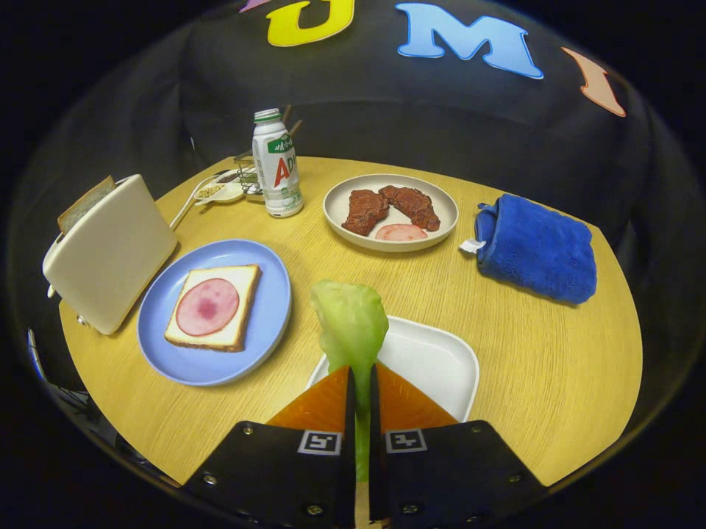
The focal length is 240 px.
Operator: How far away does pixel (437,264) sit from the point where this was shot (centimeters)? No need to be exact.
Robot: About 31 centimeters
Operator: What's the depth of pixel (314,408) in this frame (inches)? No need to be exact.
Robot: About 3 inches
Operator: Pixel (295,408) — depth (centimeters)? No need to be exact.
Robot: About 9 centimeters
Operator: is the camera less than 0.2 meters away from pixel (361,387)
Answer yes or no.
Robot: Yes
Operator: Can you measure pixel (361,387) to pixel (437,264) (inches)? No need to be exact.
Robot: About 9 inches
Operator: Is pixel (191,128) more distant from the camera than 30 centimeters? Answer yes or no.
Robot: Yes
